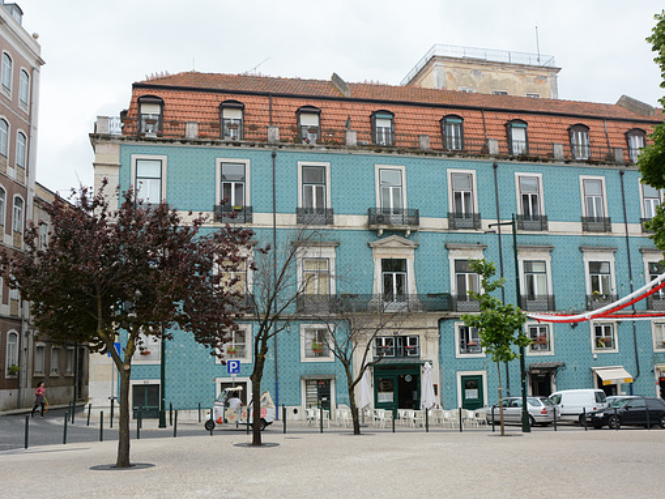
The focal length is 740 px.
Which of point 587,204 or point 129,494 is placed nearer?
point 129,494

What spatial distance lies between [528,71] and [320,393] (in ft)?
89.1

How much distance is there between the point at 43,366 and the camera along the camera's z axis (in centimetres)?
4193

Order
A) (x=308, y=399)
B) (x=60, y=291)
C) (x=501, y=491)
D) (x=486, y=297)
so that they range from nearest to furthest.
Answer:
1. (x=501, y=491)
2. (x=60, y=291)
3. (x=486, y=297)
4. (x=308, y=399)

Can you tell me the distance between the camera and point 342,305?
33044 millimetres

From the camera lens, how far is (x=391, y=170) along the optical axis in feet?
119

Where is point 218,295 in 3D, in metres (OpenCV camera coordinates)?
(-2.67, 1.09, 17.62)

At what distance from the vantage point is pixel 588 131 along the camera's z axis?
39526mm

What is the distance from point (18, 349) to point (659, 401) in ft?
99.3

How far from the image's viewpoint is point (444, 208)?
36.3 m

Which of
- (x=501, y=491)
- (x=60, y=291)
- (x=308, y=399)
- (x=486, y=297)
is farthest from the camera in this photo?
(x=308, y=399)

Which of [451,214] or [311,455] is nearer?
[311,455]

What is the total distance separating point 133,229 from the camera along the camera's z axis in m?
16.4

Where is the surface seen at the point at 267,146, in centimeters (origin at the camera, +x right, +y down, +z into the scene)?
(-304, -479, 3482)

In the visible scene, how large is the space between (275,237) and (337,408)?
26.8 feet

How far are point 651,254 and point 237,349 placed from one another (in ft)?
72.2

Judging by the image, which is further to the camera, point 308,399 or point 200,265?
point 308,399

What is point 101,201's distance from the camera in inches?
678

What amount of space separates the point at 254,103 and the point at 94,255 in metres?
21.8

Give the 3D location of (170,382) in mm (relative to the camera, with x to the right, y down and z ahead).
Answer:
(-6978, 5720, 32338)

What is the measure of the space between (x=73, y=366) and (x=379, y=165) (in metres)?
24.1

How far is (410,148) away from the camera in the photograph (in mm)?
36207

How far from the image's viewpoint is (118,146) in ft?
110
